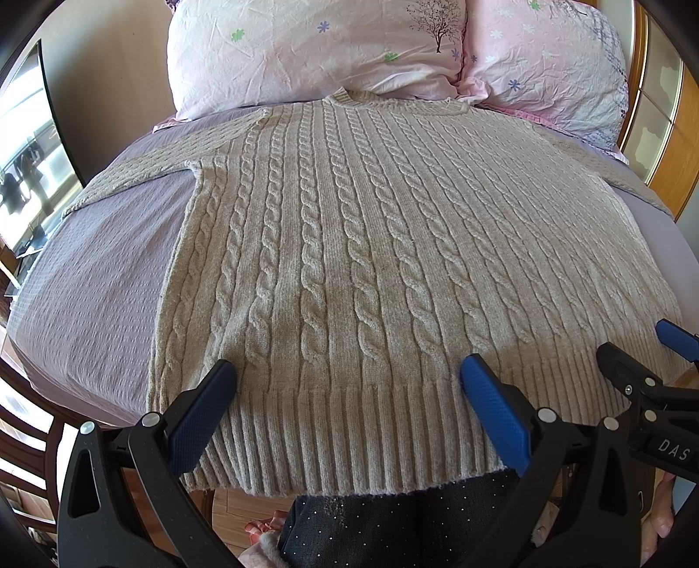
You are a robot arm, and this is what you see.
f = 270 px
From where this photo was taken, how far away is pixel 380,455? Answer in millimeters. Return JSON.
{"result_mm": 89}
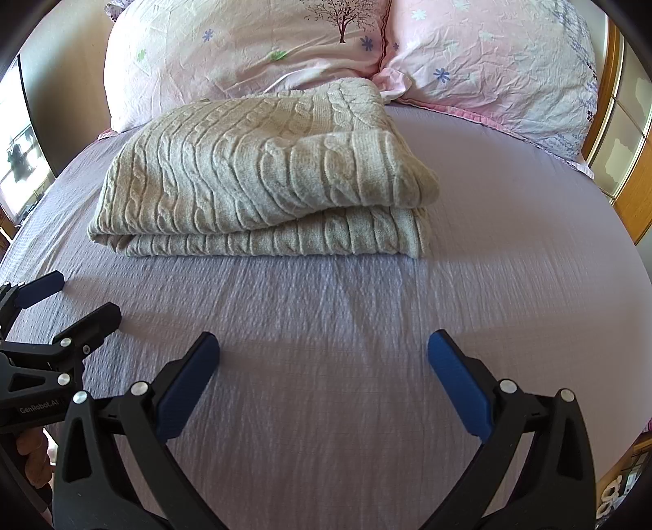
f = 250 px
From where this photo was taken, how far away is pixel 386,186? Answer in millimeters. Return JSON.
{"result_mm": 99}
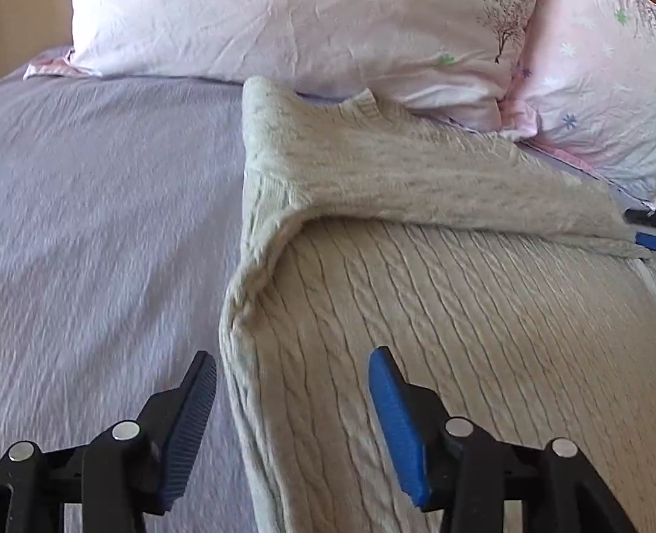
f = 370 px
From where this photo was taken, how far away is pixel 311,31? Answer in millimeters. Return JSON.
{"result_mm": 296}
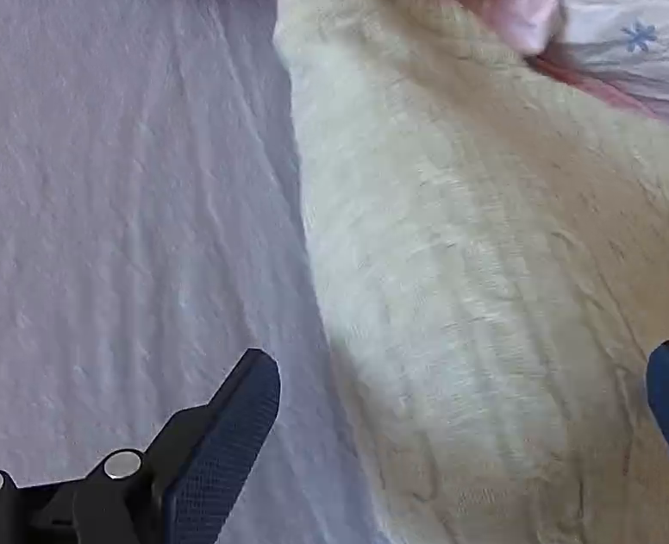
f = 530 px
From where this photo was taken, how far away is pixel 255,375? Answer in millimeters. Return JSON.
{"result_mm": 111}
